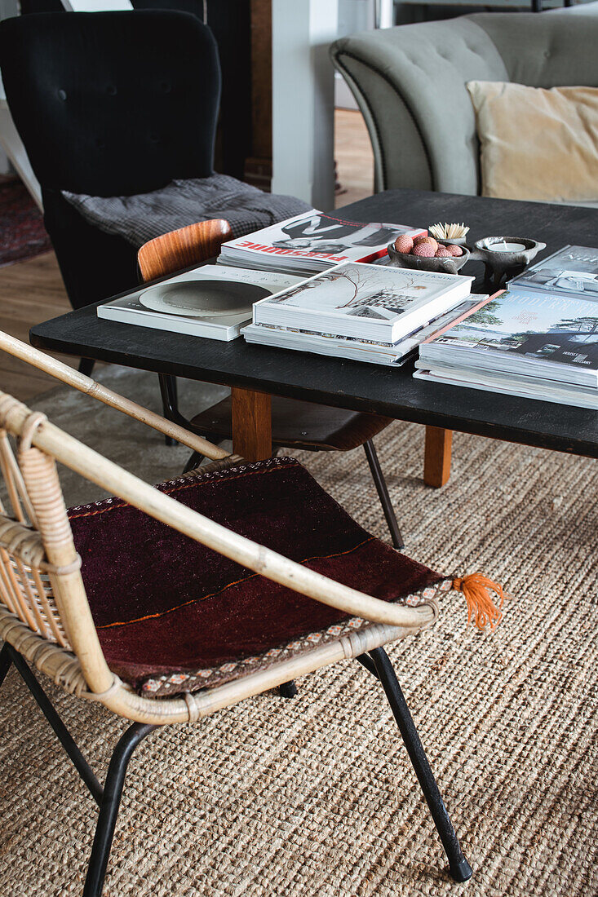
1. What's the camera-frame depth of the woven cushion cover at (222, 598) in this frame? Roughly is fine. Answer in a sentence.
That's 1.6 m.
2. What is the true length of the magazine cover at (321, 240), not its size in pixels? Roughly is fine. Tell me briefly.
Probably 0.3 m.
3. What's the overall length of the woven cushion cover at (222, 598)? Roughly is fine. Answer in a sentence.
It comes to about 0.4 m.
